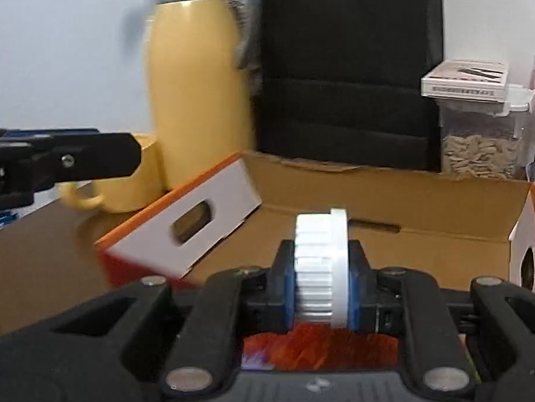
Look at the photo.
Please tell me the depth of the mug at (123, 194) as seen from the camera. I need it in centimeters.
Around 51.0 cm.
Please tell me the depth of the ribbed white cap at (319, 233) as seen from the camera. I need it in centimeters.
Around 11.5 cm.
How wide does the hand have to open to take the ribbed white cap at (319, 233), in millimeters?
Something like 14 mm.
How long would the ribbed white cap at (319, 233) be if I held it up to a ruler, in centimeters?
3.0 cm end to end.
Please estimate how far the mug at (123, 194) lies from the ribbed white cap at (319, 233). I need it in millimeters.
approx 467 mm
